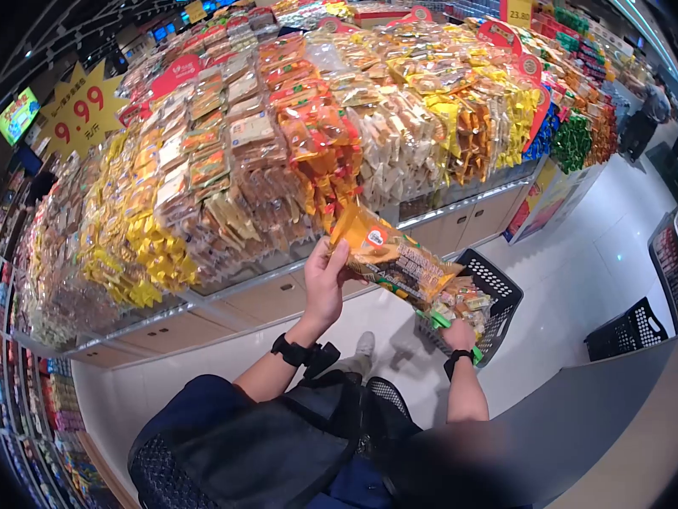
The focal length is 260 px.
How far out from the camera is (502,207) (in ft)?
3.965

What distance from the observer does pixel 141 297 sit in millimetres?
806

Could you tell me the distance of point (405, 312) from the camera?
1502 millimetres

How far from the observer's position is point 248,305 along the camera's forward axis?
1140 mm

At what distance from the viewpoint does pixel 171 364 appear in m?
1.346

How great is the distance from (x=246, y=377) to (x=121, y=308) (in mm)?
925

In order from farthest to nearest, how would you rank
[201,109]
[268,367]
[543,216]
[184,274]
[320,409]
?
[543,216]
[184,274]
[201,109]
[268,367]
[320,409]

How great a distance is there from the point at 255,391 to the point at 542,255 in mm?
1903

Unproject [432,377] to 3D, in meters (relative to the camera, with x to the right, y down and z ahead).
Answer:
(0.520, 0.690, 1.274)

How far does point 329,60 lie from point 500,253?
5.067 ft

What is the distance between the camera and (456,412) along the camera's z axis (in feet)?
1.263

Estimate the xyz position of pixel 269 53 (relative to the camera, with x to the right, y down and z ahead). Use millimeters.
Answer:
(-286, -805, 789)

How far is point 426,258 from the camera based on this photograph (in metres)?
0.341

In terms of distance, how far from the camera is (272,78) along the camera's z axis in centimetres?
72.4

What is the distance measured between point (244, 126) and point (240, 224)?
27.7cm

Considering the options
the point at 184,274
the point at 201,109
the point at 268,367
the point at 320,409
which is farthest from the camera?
the point at 184,274

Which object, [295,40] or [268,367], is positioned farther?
[295,40]

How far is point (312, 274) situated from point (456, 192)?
0.846 meters

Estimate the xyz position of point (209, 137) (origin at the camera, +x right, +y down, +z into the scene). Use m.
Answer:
(-0.371, -0.330, 0.623)

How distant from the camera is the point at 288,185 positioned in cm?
67.4

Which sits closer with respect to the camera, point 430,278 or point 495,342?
point 430,278

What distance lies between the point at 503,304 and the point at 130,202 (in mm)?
1607
